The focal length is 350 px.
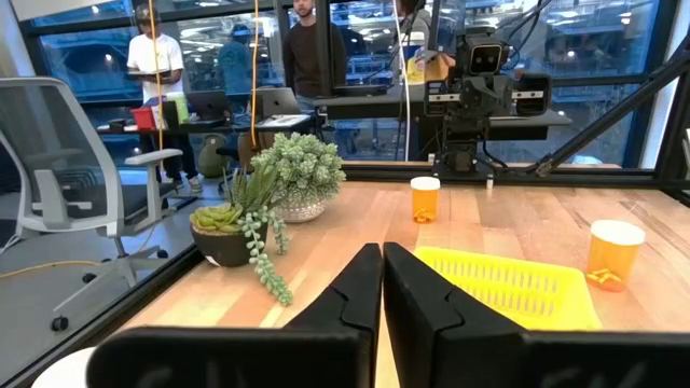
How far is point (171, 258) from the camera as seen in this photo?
18.25 inches

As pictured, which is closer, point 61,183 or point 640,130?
point 61,183

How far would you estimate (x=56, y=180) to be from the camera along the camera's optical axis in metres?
1.359

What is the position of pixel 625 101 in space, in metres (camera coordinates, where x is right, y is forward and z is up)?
(0.497, 0.619, 0.171)

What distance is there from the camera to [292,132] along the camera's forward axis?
1.979 meters

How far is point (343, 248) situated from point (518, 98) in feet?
1.175

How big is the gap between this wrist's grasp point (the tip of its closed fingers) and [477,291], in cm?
29.2

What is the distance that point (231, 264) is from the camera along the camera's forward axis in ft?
1.491

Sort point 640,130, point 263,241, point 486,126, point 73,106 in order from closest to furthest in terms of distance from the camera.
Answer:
point 263,241 < point 486,126 < point 73,106 < point 640,130

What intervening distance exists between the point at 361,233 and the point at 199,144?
2886 mm

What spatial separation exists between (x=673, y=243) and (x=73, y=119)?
5.693 feet

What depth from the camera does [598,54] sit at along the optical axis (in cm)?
266.6

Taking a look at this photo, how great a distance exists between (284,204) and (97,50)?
3854 mm

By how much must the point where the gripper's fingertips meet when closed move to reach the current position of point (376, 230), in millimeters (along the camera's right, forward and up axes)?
(34, 438, -32)

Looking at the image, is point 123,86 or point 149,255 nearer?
point 149,255

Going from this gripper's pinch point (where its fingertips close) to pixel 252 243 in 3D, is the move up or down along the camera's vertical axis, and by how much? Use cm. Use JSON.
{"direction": "down", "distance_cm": 3.8}

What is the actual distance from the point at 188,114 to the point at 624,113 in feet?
8.243

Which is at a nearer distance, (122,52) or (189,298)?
(189,298)

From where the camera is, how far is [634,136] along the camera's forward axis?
273.2 centimetres

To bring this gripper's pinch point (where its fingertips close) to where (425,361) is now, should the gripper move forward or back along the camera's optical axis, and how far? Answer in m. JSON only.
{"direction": "back", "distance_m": 0.044}

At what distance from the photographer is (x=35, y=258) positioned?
2188 millimetres

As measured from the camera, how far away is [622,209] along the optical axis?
0.572m

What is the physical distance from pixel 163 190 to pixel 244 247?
1633mm

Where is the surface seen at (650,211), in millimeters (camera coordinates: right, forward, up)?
(488, 558, -23)

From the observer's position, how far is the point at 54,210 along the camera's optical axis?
54.32 inches

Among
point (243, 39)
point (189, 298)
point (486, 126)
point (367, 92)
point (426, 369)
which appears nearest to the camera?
point (426, 369)

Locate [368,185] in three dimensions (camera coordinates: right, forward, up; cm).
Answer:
(4.3, 75.6, 2.5)
